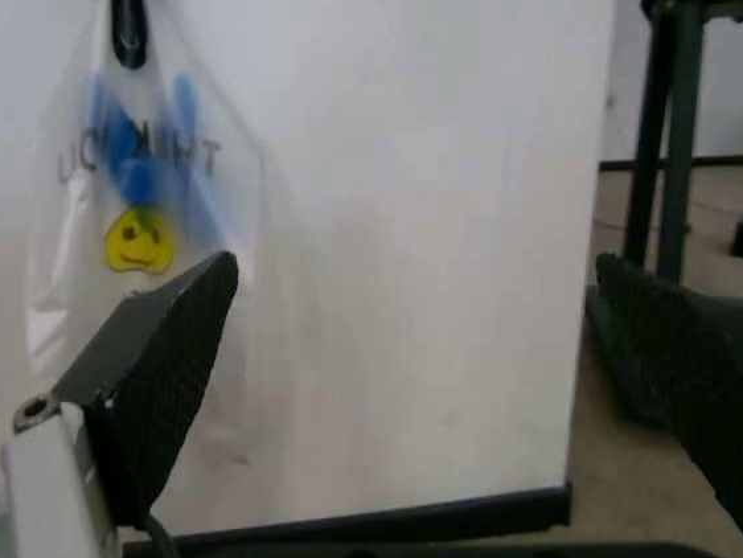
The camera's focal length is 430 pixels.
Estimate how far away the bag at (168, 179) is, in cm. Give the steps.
Physical size ≈ 24.0 cm
Edge pixels: (33, 171), (261, 185)
Size in the image = √((261 − 33)² + (185 − 171)²) = 228 px
Depth = focal length × physical size ÷ size in the image = 430 × 24.0 ÷ 228 = 45.3 cm
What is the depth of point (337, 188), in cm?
49.7
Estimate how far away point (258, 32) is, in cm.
45.1
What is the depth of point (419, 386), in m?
0.57
